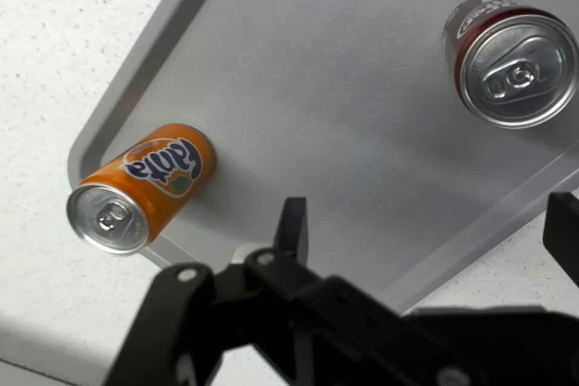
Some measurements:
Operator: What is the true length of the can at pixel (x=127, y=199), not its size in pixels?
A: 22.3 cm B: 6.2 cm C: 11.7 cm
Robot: C
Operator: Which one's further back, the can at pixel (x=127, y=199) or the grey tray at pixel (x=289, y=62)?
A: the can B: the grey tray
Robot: B
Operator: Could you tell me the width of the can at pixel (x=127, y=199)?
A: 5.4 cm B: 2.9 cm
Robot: A
